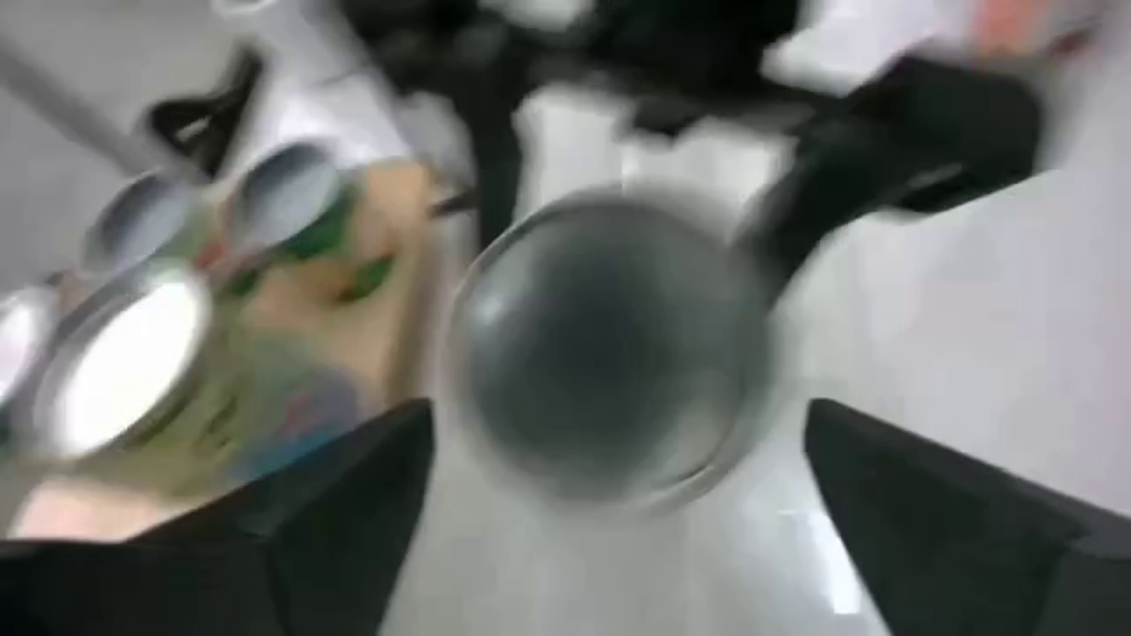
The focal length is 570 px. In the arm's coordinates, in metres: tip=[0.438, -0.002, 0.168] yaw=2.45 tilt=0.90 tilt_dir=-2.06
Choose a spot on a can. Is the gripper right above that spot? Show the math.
Can: at (179, 403)
Where the gripper would land: (633, 442)
Offset right in the image ≈ -0.145 m
Offset up in the image ≈ 0.029 m
Image right, in the arm's axes = (cos(yaw), sin(yaw)) = (cos(2.45), sin(2.45)) = (-0.770, 0.638)
Image up, in the arm's axes = (-sin(yaw), cos(yaw)) = (-0.638, -0.770)
Move = offset right * image right + offset up * image up = -0.145 * (-0.770, 0.638) + 0.029 * (-0.638, -0.770) = (0.093, -0.115) m
New position = tip + move = (0.438, -0.002) + (0.093, -0.115) = (0.531, -0.117) m
Length of the move = sqrt(0.093^2 + (-0.115)^2) = 0.148 m
Lined up (within 0.02 m)? 0.148 >= 0.02, so no
